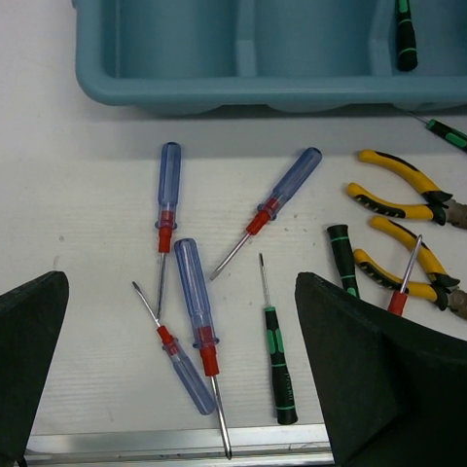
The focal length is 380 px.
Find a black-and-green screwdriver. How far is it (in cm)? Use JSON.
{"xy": [282, 383], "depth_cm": 32.1}
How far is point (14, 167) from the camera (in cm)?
35.5
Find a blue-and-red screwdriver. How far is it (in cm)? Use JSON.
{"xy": [284, 190], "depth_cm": 34.7}
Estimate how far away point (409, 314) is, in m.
0.346
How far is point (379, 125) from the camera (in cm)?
37.6
